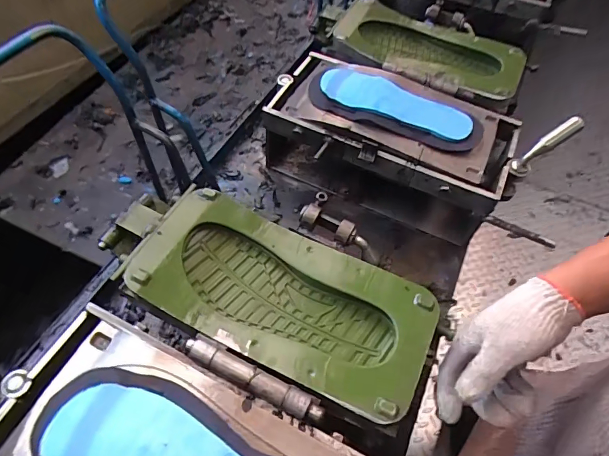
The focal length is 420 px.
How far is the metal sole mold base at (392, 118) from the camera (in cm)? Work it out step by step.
Endpoints: (263, 106), (515, 187)
Real span ≈ 43.9 cm
Span in the image = √((515 − 263)² + (187 − 106)²) = 265 px
Depth = focal length × real span / span in the image = 420 × 43.9 / 265 = 69.6 cm
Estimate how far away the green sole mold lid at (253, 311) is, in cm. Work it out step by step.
Endpoints: (120, 217), (422, 369)
Real span ≈ 40.8 cm
Span in the image = √((422 − 120)² + (369 − 217)²) = 338 px
Depth = focal length × real span / span in the image = 420 × 40.8 / 338 = 50.7 cm
